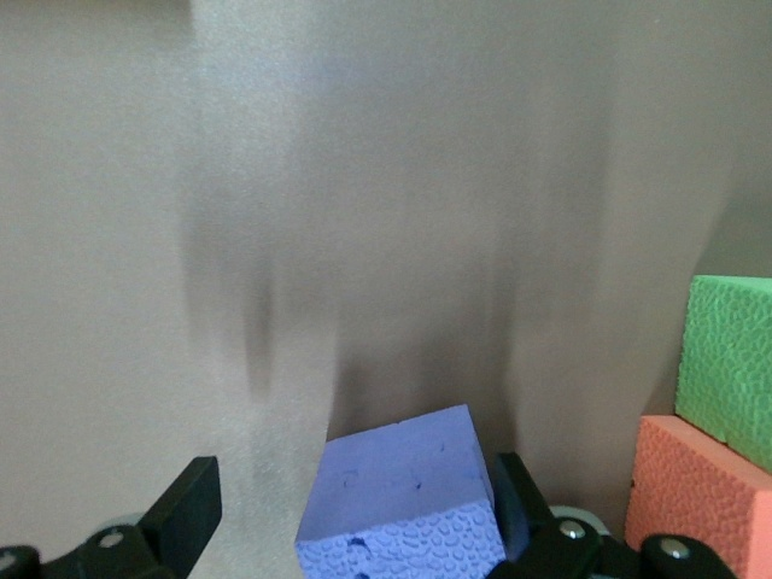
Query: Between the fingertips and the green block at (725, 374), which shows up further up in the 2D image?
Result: In the 2D image, the green block at (725, 374) appears further up.
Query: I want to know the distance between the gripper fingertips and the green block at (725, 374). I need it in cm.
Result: The Euclidean distance from the gripper fingertips to the green block at (725, 374) is 13.9 centimeters.
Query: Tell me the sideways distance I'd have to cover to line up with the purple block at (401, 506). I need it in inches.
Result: Lining my fingers up with the purple block at (401, 506) takes a sideways move of 0.6 inches right.
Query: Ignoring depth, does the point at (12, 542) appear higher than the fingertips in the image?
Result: No.
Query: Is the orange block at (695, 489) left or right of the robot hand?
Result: To reach the orange block at (695, 489), the hand has to go right.
